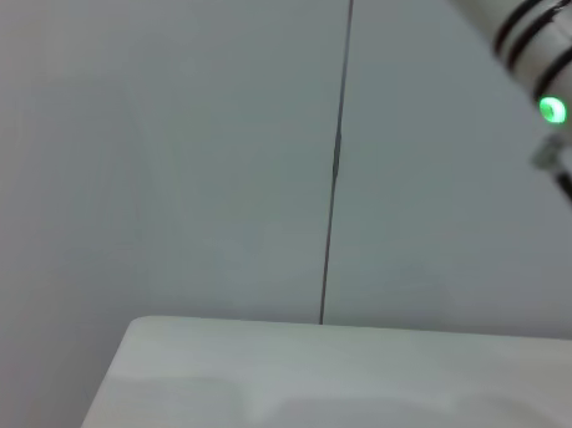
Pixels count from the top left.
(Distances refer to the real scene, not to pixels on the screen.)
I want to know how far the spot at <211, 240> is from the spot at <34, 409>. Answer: approx. 245mm
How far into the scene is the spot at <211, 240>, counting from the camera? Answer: approx. 738mm
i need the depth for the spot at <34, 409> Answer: approx. 759mm
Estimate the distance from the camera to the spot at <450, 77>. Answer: approx. 724mm
